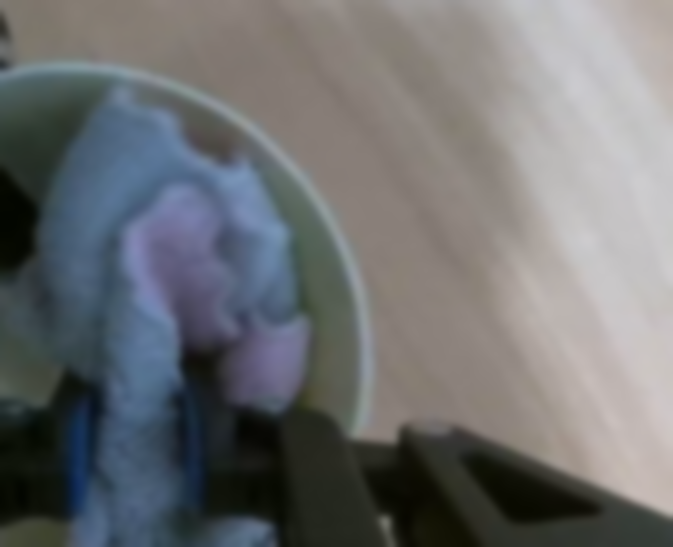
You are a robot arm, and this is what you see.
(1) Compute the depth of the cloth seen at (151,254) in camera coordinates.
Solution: From the viewpoint of this photo, the cloth seen at (151,254) is 12.6cm away.
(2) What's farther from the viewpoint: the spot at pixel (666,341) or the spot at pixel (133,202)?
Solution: Out of the spot at pixel (666,341) and the spot at pixel (133,202), the one further from the camera is the spot at pixel (666,341).
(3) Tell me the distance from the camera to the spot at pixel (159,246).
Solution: The spot at pixel (159,246) has a depth from the camera of 12.7cm.
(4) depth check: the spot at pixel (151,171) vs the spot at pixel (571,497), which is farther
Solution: Of the pair the spot at pixel (151,171) and the spot at pixel (571,497), the one farther out is the spot at pixel (151,171).
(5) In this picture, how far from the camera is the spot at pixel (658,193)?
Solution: The spot at pixel (658,193) has a depth from the camera of 32.5cm.
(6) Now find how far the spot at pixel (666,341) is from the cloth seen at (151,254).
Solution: The segment joining the cloth seen at (151,254) and the spot at pixel (666,341) has a length of 26.3cm.
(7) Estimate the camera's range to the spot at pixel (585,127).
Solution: Seen from the camera, the spot at pixel (585,127) lies at a depth of 31.4cm.
